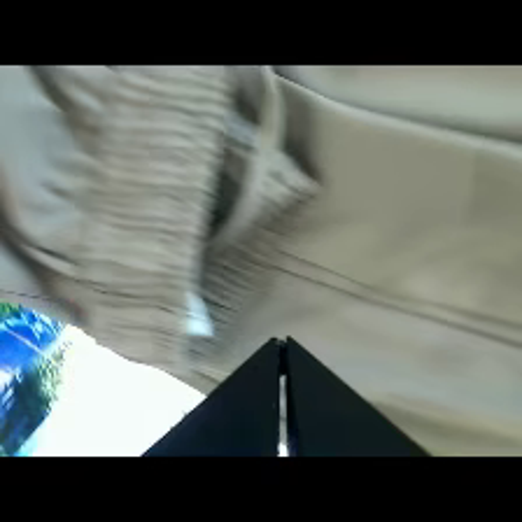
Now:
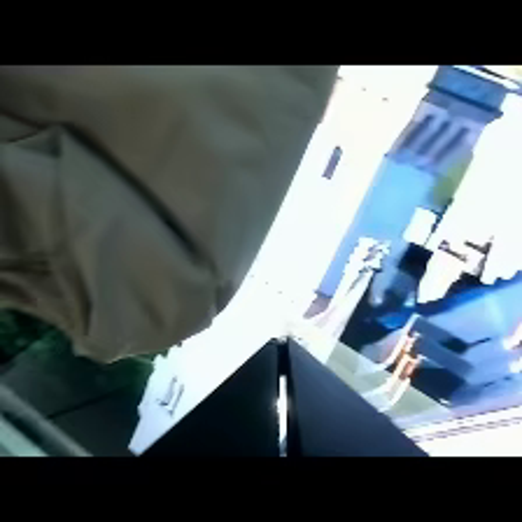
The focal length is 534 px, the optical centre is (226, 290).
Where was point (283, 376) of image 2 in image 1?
on the gripper
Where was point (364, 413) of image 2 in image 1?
on the gripper
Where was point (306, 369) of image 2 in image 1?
on the gripper
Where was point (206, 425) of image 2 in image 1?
on the gripper
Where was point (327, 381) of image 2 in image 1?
on the gripper
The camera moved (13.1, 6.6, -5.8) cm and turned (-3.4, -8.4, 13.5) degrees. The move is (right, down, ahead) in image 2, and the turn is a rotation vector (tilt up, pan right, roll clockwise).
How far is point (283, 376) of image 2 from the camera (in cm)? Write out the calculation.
Same point in image 1: it moves with the camera, so can't triangulate
Estimated depth ≈ 14.6 cm
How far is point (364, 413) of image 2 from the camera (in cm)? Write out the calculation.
Same point in image 1: it moves with the camera, so can't triangulate
Estimated depth ≈ 11.5 cm
